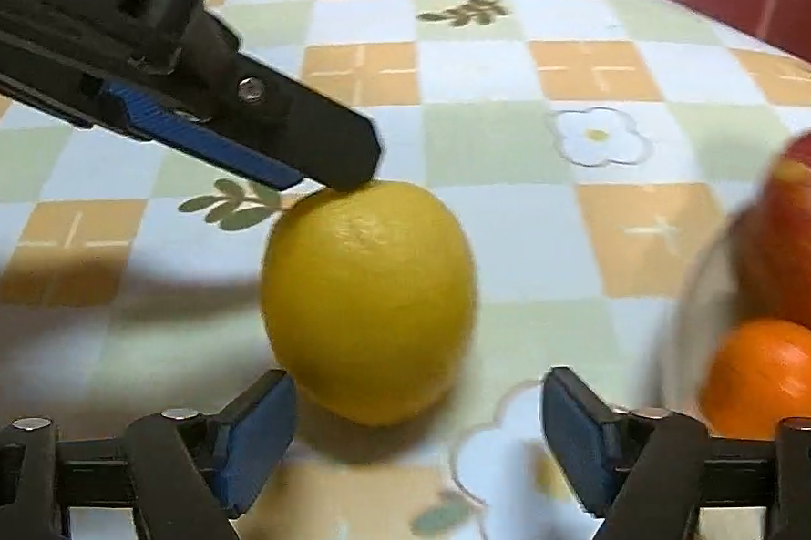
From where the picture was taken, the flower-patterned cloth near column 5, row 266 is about 23.4 centimetres away.
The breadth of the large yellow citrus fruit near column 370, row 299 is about 5.0 centimetres.
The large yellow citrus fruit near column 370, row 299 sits 14.6 centimetres from the camera.
